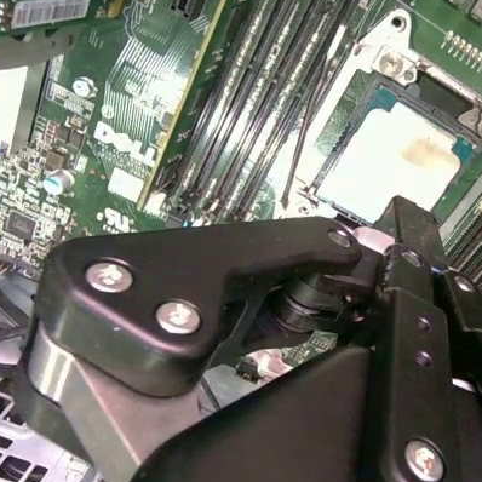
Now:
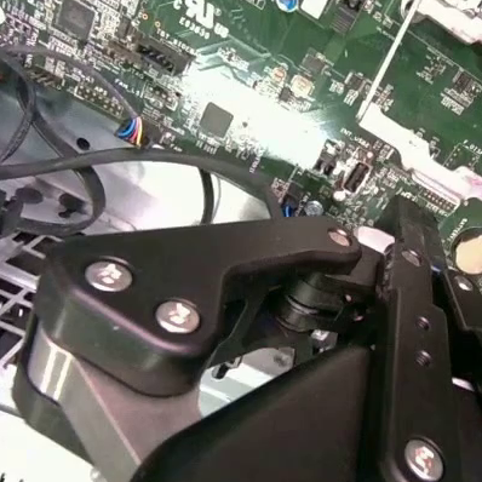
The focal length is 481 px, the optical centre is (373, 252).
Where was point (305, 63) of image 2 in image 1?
hidden
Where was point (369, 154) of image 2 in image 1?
hidden
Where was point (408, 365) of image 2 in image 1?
on the gripper
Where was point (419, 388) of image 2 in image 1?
on the gripper
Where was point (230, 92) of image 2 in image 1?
hidden
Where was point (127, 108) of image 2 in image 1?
hidden
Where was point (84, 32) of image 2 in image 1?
[28, 234]
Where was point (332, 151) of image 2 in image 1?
hidden
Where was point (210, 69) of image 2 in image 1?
hidden
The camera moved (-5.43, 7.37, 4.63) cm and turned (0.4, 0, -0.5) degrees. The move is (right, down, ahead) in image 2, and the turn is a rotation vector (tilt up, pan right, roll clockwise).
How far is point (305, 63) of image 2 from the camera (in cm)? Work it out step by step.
Match in image 1: hidden, so can't triangulate
Depth by eye ≈ 18.1 cm
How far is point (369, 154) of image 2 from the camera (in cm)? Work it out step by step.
Match in image 1: hidden, so can't triangulate
Depth by eye ≈ 19.8 cm
